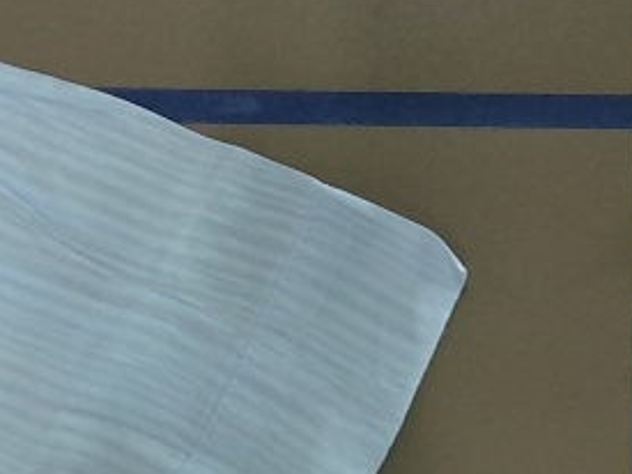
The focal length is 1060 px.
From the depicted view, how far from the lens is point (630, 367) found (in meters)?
0.294

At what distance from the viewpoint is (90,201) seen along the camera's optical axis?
0.318 m

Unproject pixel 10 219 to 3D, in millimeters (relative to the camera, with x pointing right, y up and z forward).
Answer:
(-88, 5, 321)

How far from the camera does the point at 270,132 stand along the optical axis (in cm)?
31.3

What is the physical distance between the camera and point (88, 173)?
318 mm

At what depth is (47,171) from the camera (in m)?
0.320

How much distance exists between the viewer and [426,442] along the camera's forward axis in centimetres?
30.2

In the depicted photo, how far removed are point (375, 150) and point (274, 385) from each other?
73 millimetres

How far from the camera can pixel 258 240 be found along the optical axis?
310 mm

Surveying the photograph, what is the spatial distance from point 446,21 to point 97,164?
10.9 centimetres

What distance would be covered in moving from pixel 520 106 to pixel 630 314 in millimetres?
67

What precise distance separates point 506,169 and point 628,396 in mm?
74

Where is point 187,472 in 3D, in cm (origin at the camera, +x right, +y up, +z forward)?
(-3.6, -6.7, 30.9)

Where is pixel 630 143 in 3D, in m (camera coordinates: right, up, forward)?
(0.090, 0.027, 0.296)

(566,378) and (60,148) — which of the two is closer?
(566,378)

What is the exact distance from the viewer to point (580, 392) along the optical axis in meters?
0.296

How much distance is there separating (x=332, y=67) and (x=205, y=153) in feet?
0.144

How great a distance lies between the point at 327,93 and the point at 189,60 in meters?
0.041

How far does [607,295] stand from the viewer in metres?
0.296

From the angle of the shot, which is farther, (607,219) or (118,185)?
(118,185)

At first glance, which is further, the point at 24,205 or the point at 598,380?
the point at 24,205
